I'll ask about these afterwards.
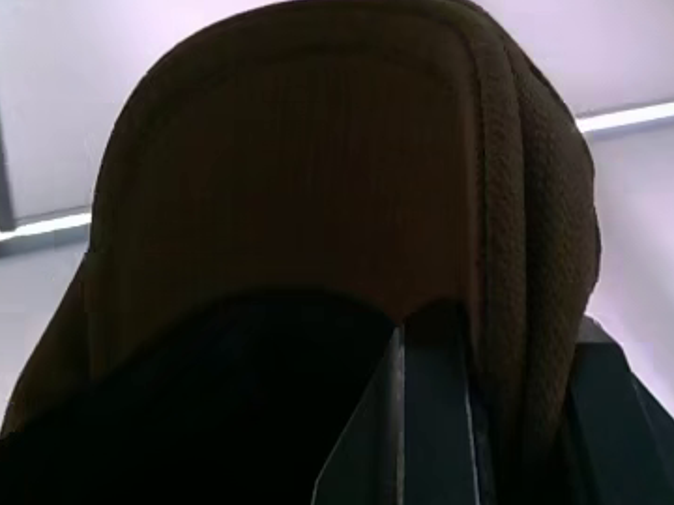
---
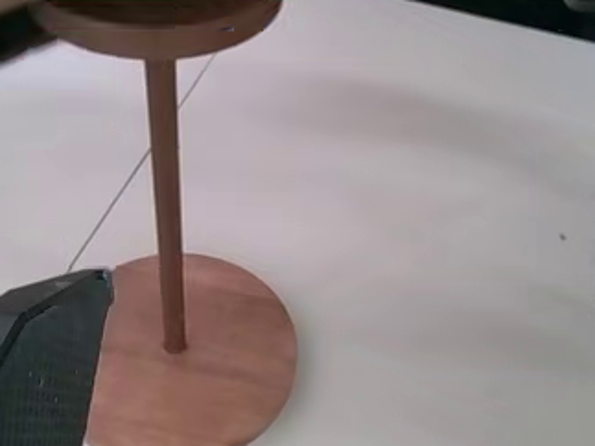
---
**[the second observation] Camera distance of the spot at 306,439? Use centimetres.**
Seen from the camera, the spot at 306,439 lies at a depth of 37.7 cm.

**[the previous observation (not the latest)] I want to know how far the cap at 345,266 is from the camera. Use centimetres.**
Seen from the camera, the cap at 345,266 lies at a depth of 12.6 cm.

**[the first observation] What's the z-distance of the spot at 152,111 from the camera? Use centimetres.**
The spot at 152,111 is at a depth of 14.1 cm.

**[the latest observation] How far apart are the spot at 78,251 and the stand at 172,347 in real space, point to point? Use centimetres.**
The stand at 172,347 lies at a distance from the spot at 78,251 of about 10.0 cm.

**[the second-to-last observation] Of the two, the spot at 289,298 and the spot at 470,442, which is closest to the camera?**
Checking the spot at 289,298 against the spot at 470,442, the one with less depth is the spot at 470,442.

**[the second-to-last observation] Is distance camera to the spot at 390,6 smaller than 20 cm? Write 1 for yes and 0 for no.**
1

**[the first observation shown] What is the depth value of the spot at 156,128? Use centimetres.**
The spot at 156,128 has a depth from the camera of 14.1 cm.

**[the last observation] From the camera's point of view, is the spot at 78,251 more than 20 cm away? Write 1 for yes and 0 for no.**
1

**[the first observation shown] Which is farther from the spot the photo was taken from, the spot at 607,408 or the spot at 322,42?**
Of the spot at 607,408 and the spot at 322,42, the more distant from the viewpoint is the spot at 322,42.

